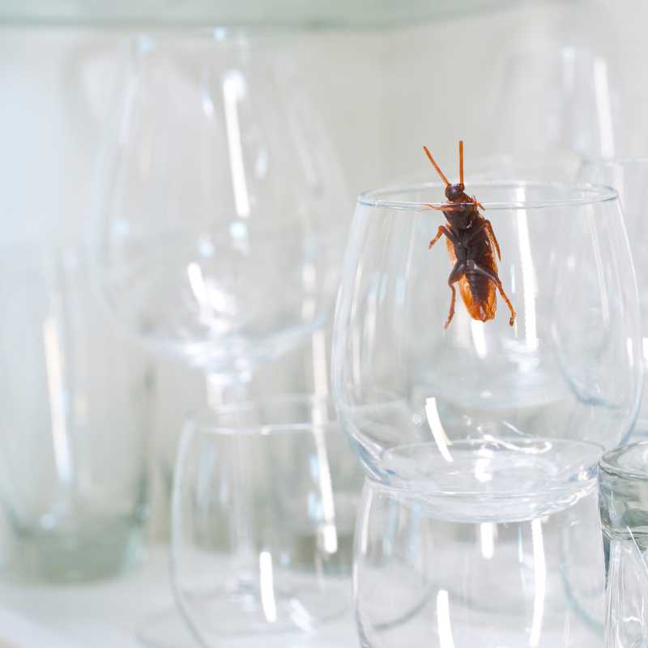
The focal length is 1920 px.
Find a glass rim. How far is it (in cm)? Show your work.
Location: (492, 184)
Edges: (355, 198), (618, 193)
Size in pixels = √((618 − 355)² + (198 − 193)²) = 263 px
Physical size ≈ 6.3 cm
Distance = focal length × physical size ÷ size in pixels = 1920 × 6.3 ÷ 263 = 46.0 cm
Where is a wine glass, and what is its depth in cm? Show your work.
Location: (215, 204)
Edges: (198, 32), (233, 376)
Size in pixels = √((233 − 198)² + (376 − 32)²) = 346 px
Physical size ≈ 12.1 cm
Distance = focal length × physical size ÷ size in pixels = 1920 × 12.1 ÷ 346 = 67.1 cm
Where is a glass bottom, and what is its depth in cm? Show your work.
Location: (492, 476)
Edges: (387, 480), (594, 472)
Size in pixels = √((594 − 387)² + (480 − 472)²) = 207 px
Physical size ≈ 4.9 cm
Distance = focal length × physical size ÷ size in pixels = 1920 × 4.9 ÷ 207 = 45.4 cm
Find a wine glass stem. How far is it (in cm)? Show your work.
Location: (241, 478)
Edges: (228, 377), (249, 581)
Size in pixels = √((249 − 228)² + (581 − 377)²) = 205 px
Physical size ≈ 6.4 cm
Distance = focal length × physical size ÷ size in pixels = 1920 × 6.4 ÷ 205 = 59.9 cm
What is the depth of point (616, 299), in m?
0.46
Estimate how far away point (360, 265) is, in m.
0.46
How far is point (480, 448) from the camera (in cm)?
45.0
